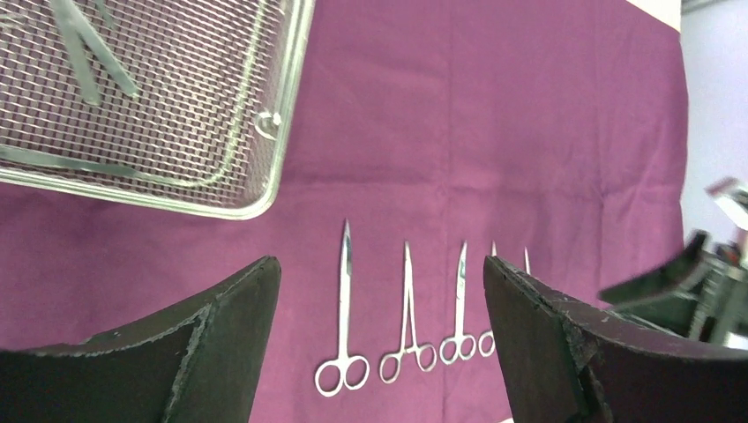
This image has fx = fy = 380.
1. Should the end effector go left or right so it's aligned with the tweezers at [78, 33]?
Left, no doubt.
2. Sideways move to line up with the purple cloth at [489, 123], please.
12.7 cm to the right or so.
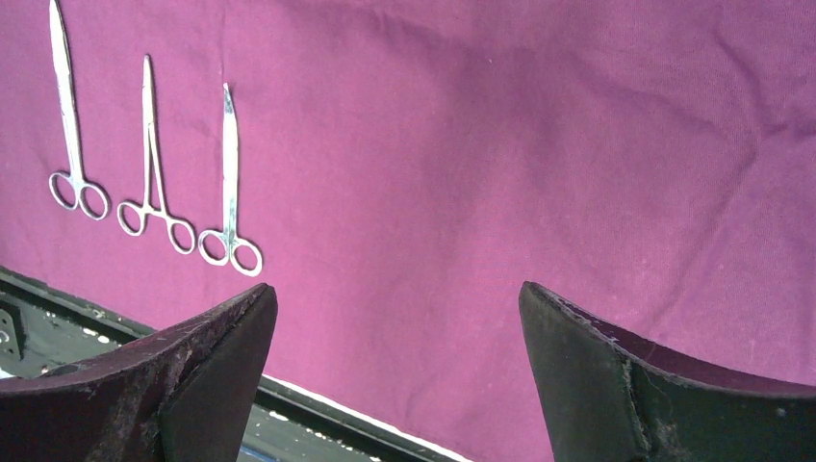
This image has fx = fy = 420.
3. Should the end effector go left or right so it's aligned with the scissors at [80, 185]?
Left, no doubt.
